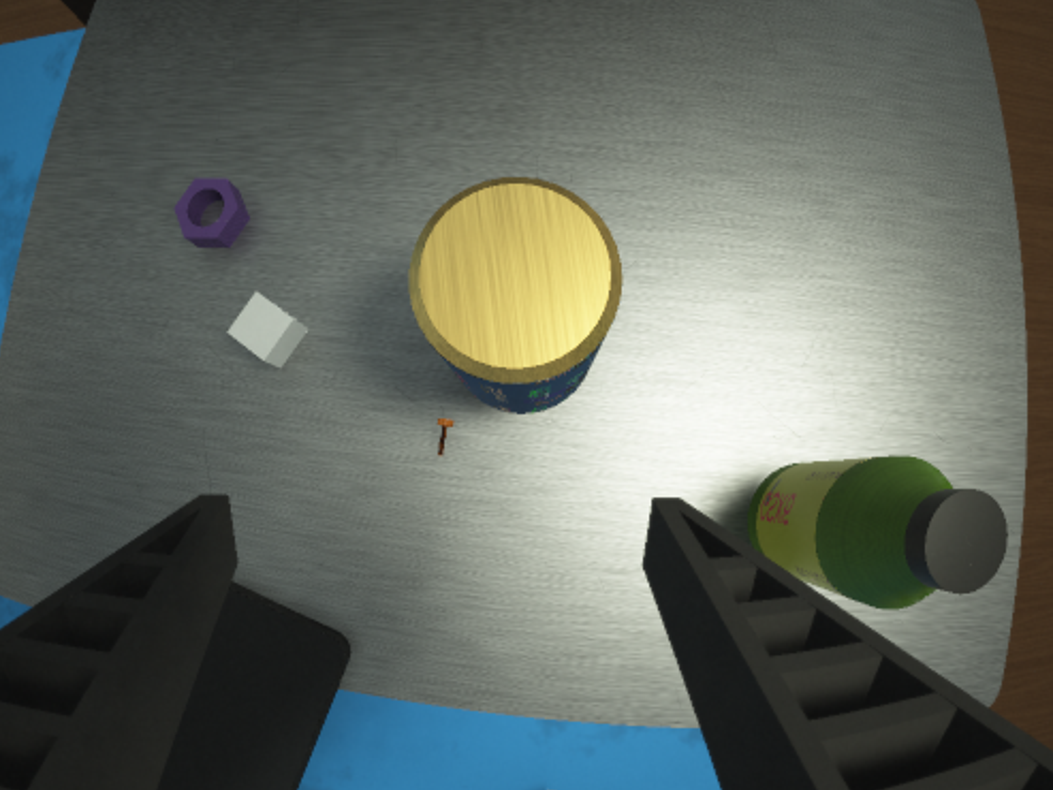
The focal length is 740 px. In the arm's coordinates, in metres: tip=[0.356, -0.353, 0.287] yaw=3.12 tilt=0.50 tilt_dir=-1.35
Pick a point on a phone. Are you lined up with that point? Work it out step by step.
Phone: pixel (250, 718)
Where the gripper would land: (501, 496)
Offset right in the picture ~ -0.118 m
Offset up in the picture ~ -0.114 m
Picture right, in the arm's axes = (cos(yaw), sin(yaw)) = (cos(3.12), sin(3.12)) = (-1.000, 0.022)
Picture up, in the arm's axes = (-sin(yaw), cos(yaw)) = (-0.022, -1.000)
Move = offset right * picture right + offset up * picture up = -0.118 * (-1.000, 0.022) + (-0.114) * (-0.022, -1.000) = (0.121, 0.111) m
New position = tip + move = (0.356, -0.353) + (0.121, 0.111) = (0.477, -0.242) m
Distance to move = sqrt(0.121**2 + 0.111**2) = 0.164 m
Lined up (within 0.02 m)? 0.164 >= 0.02, so no
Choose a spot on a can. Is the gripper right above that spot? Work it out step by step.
Can: pixel (515, 291)
Where the gripper would land: (501, 496)
Offset right in the picture ~ 0.010 m
Offset up in the picture ~ 0.064 m
Picture right, in the arm's axes = (cos(yaw), sin(yaw)) = (cos(3.12), sin(3.12)) = (-1.000, 0.022)
Picture up, in the arm's axes = (-sin(yaw), cos(yaw)) = (-0.022, -1.000)
Move = offset right * picture right + offset up * picture up = 0.010 * (-1.000, 0.022) + 0.064 * (-0.022, -1.000) = (-0.011, -0.064) m
New position = tip + move = (0.356, -0.353) + (-0.011, -0.064) = (0.345, -0.417) m
Distance to move = sqrt((-0.011)**2 + (-0.064)**2) = 0.065 m
Lined up (within 0.02 m)? 0.065 >= 0.02, so no
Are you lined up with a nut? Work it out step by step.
Nut: pixel (199, 206)
Where the gripper would land: (501, 496)
Offset right in the picture ~ -0.155 m
Offset up in the picture ~ 0.143 m
Picture right, in the arm's axes = (cos(yaw), sin(yaw)) = (cos(3.12), sin(3.12)) = (-1.000, 0.022)
Picture up, in the arm's axes = (-sin(yaw), cos(yaw)) = (-0.022, -1.000)
Move = offset right * picture right + offset up * picture up = -0.155 * (-1.000, 0.022) + 0.143 * (-0.022, -1.000) = (0.152, -0.146) m
New position = tip + move = (0.356, -0.353) + (0.152, -0.146) = (0.508, -0.499) m
Distance to move = sqrt(0.152**2 + (-0.146)**2) = 0.211 m
Lined up (within 0.02 m)? 0.211 >= 0.02, so no
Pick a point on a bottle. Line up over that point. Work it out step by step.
Bottle: pixel (878, 530)
Where the gripper would land: (501, 496)
Offset right in the picture ~ 0.122 m
Offset up in the picture ~ -0.012 m
Picture right, in the arm's axes = (cos(yaw), sin(yaw)) = (cos(3.12), sin(3.12)) = (-1.000, 0.022)
Picture up, in the arm's axes = (-sin(yaw), cos(yaw)) = (-0.022, -1.000)
Move = offset right * picture right + offset up * picture up = 0.122 * (-1.000, 0.022) + (-0.012) * (-0.022, -1.000) = (-0.122, 0.015) m
New position = tip + move = (0.356, -0.353) + (-0.122, 0.015) = (0.234, -0.338) m
Distance to move = sqrt((-0.122)**2 + 0.015**2) = 0.123 m
Lined up already (within 0.02 m)? 0.123 >= 0.02, so no
